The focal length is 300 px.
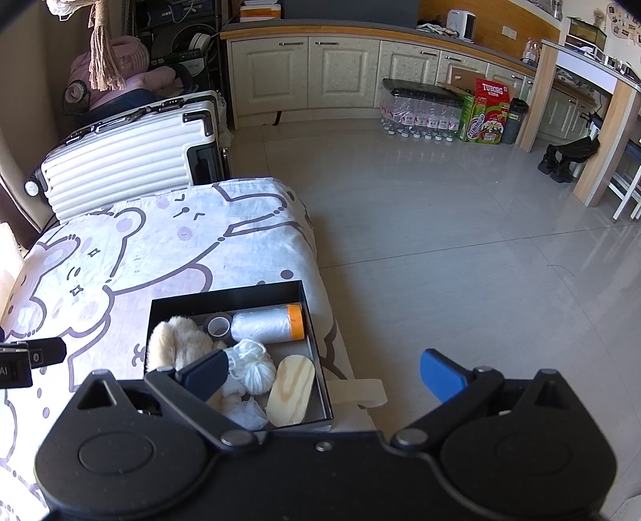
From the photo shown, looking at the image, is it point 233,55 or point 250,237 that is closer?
point 250,237

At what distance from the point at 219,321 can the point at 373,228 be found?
56.6 cm

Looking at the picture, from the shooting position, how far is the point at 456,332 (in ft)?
2.002

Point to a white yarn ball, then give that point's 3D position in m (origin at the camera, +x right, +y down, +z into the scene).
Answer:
(254, 367), at (-0.078, 0.097, 0.309)

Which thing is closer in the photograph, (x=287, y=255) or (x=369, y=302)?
(x=287, y=255)

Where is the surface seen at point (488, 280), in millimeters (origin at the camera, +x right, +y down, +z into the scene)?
(430, 6, 711)

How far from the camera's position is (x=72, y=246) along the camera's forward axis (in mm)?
494

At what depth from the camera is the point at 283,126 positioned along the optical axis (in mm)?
1319

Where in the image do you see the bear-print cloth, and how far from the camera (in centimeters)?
[120, 257], 47.6 centimeters

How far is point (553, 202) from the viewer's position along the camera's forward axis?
3.409 feet

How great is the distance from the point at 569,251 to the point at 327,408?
41.65 inches

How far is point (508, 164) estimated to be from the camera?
1.231 meters

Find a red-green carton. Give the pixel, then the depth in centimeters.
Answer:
[487,112], 122.7 centimeters

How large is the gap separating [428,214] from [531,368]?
1.807 ft

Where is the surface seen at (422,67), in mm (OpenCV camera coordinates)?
(507, -1113, 1227)

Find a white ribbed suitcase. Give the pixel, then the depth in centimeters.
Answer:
[120,160], 51.3 centimeters

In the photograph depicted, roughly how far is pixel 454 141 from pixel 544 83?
0.749 meters

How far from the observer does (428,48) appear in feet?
3.739

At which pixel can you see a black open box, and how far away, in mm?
(158, 311), 341 mm

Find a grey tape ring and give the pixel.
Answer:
(217, 326)

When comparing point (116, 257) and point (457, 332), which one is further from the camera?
point (457, 332)

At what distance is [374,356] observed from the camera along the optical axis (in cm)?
57.0

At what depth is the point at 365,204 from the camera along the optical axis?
89.8 cm
